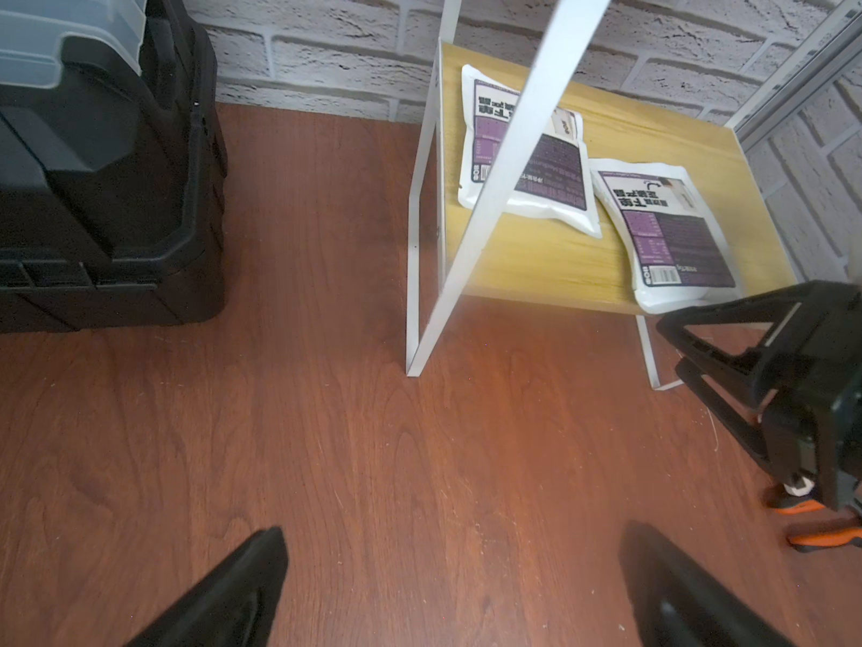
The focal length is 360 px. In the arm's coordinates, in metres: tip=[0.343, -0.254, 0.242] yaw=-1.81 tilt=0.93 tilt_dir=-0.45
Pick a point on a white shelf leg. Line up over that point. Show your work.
White shelf leg: pixel (570, 50)
Where the gripper would land: (380, 519)
Gap right in the picture ≈ 0.013 m
Gap up in the picture ≈ 0.103 m
Picture right, in the arm's axes = (cos(yaw), sin(yaw)) = (cos(-1.81), sin(-1.81)) = (-0.237, -0.972)
Picture up, in the arm's axes = (-sin(yaw), cos(yaw)) = (0.972, -0.237)
Move = gap right × picture right + gap up × picture up = 0.013 × (-0.237, -0.972) + 0.103 × (0.972, -0.237) = (0.097, -0.037) m
Target = tip + move = (0.343, -0.254) + (0.097, -0.037) = (0.440, -0.291) m
Length of the move = √(0.097² + (-0.037)²) = 0.104 m
Already lined up (within 0.02 m)? 0.104 ≥ 0.02, so no
